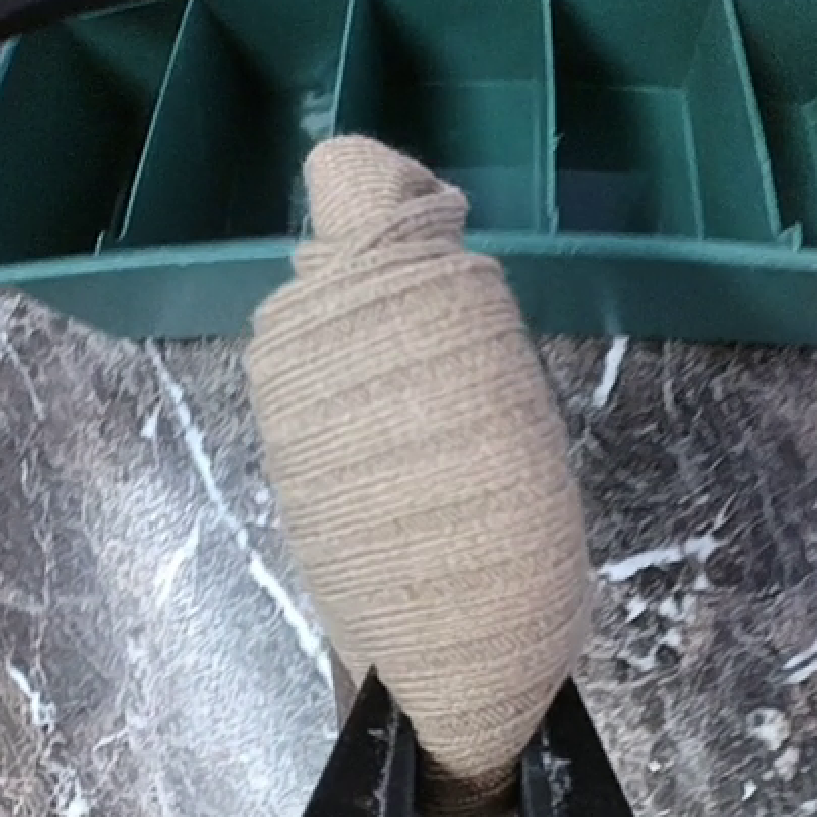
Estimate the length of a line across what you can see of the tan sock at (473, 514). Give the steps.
Actual size ≈ 3.0 cm
Edge pixels: (303, 572), (571, 482)
Size in the image = √((571 − 303)² + (572 − 482)²) = 283 px
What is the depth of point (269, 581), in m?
0.223
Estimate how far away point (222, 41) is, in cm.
21.4
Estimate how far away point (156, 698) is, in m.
0.218
